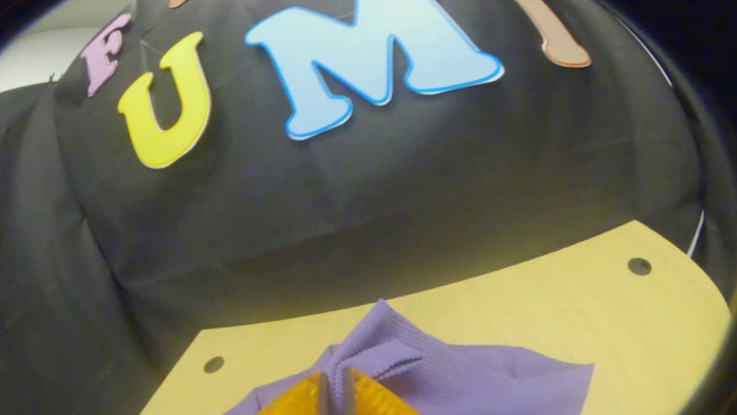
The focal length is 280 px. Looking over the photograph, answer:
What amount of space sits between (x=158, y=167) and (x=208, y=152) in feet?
0.469

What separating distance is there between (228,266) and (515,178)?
574 mm

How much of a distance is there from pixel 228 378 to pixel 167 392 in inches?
7.07

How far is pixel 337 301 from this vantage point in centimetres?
50.3

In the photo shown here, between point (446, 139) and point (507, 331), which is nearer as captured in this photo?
point (507, 331)

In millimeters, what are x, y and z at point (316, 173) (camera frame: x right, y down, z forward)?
(-82, -63, 435)

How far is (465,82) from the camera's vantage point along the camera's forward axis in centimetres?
35.4

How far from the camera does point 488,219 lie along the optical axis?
43.0cm

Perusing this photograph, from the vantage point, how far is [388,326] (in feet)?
0.528

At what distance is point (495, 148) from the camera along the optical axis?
39.2 cm

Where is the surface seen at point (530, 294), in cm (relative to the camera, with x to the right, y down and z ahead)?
(26.6, 14.2, 36.6)

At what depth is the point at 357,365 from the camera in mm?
131

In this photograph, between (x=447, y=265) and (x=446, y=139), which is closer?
(x=446, y=139)

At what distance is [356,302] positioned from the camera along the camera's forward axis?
501 millimetres

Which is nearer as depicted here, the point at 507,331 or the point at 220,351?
the point at 507,331

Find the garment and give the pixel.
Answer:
(384, 334)

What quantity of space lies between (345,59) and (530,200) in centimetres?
39.0

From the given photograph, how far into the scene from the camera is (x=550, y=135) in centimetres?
37.6
